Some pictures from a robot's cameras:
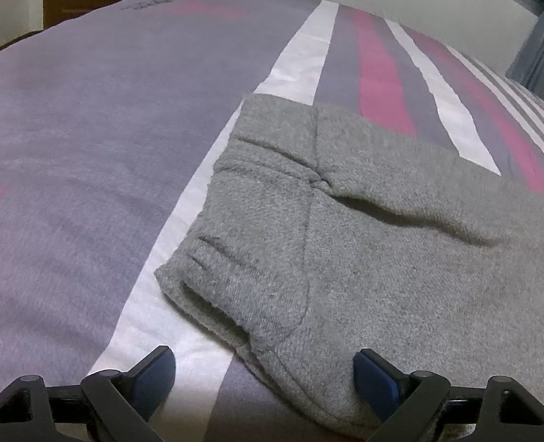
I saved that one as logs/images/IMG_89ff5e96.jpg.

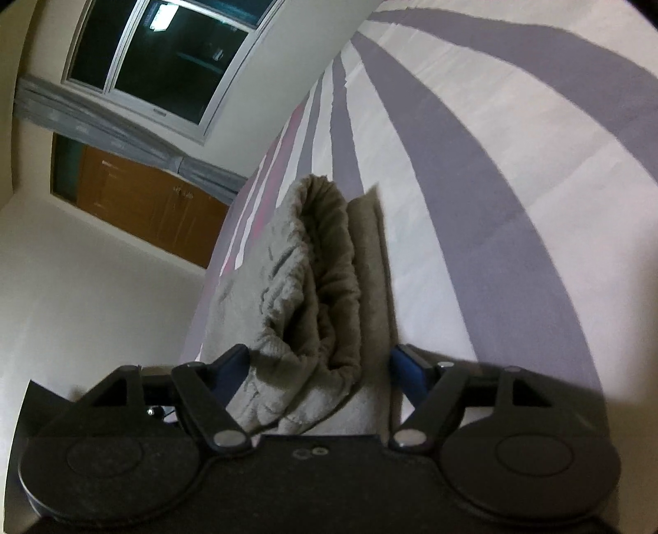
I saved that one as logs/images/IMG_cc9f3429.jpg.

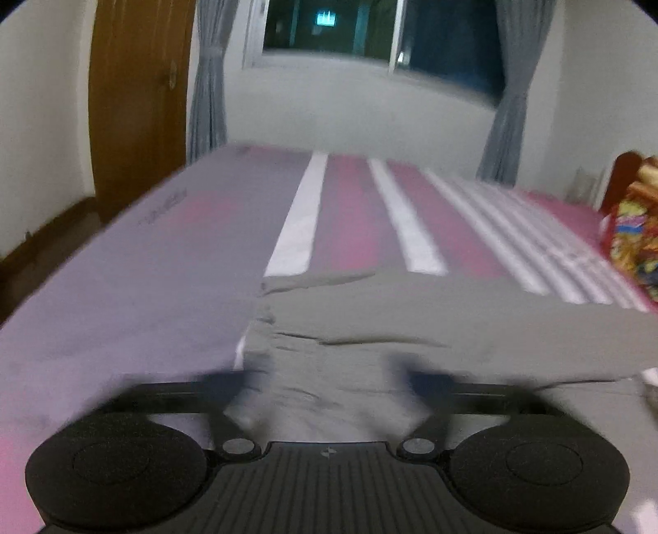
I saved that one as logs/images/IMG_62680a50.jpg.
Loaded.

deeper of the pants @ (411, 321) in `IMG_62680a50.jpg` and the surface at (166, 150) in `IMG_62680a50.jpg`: The surface at (166, 150) in `IMG_62680a50.jpg`
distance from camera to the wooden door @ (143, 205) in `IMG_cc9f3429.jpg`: 232.9 cm
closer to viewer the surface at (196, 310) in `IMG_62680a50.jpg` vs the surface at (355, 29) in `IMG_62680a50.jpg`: The surface at (196, 310) in `IMG_62680a50.jpg`
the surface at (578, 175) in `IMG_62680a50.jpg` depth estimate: 132.9 cm
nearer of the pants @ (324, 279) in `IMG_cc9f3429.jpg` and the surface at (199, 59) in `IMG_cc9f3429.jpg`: The pants @ (324, 279) in `IMG_cc9f3429.jpg`
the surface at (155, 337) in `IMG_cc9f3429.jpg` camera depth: 233.6 cm
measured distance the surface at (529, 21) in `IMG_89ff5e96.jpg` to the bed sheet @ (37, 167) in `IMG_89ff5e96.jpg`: 231.5 cm
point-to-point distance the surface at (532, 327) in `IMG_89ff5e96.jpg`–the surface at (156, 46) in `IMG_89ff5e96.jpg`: 42.6 cm
